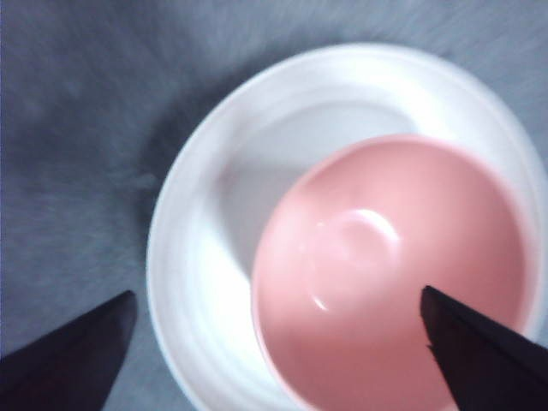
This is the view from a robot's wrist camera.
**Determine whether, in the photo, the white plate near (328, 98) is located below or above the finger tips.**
Above

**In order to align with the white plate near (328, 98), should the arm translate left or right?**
Right

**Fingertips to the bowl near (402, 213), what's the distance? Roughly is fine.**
0.10m

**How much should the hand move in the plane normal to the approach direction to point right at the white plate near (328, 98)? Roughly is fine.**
Right by 0.02m, up by 0.05m

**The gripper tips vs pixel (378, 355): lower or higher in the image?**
Higher

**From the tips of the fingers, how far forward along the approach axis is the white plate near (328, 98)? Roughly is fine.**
0.09m

